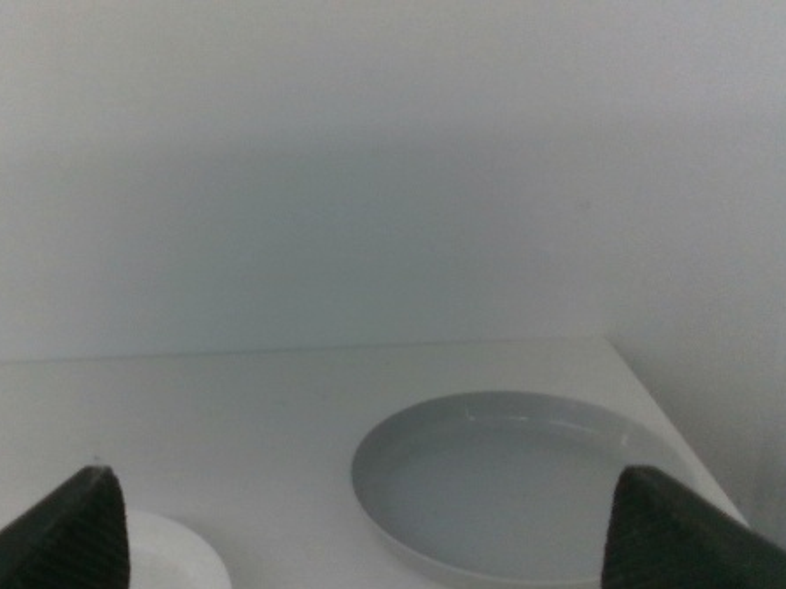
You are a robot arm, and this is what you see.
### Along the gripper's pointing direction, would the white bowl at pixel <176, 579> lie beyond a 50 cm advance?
No

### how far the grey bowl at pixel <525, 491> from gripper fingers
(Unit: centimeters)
36.9 cm

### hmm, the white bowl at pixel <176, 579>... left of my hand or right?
Left

